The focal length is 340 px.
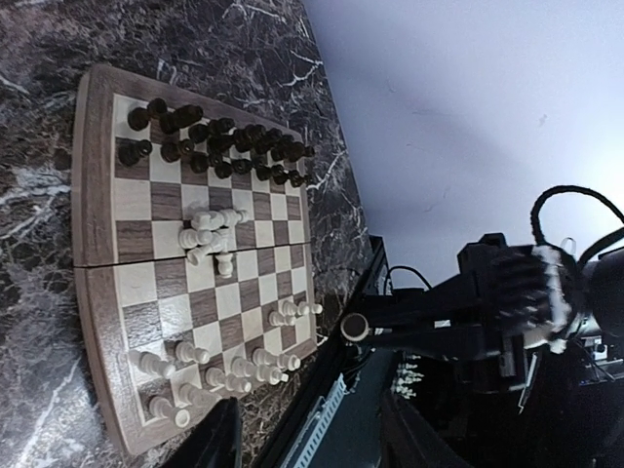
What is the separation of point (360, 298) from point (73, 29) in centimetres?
58.2

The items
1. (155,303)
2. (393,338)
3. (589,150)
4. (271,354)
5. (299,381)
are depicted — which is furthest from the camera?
(589,150)

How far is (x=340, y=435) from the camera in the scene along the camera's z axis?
1.718 feet

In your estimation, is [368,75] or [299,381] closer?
[299,381]

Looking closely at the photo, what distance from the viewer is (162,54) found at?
262 millimetres

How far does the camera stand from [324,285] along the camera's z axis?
0.509 metres

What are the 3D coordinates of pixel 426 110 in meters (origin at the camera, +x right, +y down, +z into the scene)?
(0.241, -0.245, 0.595)

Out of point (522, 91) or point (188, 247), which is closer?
point (188, 247)

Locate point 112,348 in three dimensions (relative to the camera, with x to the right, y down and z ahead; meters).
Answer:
(-0.127, 0.075, 0.190)

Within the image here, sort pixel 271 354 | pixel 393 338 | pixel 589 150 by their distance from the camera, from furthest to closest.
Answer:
pixel 589 150 → pixel 271 354 → pixel 393 338

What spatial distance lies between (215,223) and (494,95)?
0.562 meters

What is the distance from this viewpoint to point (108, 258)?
0.195 metres

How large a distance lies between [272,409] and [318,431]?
0.443 ft

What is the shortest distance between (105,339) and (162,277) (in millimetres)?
65

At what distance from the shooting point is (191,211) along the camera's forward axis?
0.262 metres

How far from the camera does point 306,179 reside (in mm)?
390

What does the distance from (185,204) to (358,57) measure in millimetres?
514

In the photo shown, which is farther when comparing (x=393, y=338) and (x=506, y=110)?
(x=506, y=110)

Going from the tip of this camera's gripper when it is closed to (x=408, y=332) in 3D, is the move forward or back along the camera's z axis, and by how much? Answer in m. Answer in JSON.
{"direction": "forward", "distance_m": 0.098}

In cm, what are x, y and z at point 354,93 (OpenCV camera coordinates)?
(10.4, -29.1, 63.7)

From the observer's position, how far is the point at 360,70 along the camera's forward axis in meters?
0.609

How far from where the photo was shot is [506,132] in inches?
21.40

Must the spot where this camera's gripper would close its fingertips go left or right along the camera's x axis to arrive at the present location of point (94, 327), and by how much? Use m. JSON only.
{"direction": "left", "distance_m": 0.138}

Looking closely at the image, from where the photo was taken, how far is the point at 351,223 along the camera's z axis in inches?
24.29

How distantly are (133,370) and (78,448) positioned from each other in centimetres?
8.0

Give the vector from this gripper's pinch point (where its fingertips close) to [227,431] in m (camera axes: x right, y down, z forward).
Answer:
(-0.023, -0.002, -0.015)

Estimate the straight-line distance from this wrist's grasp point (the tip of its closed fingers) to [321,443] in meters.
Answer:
0.465
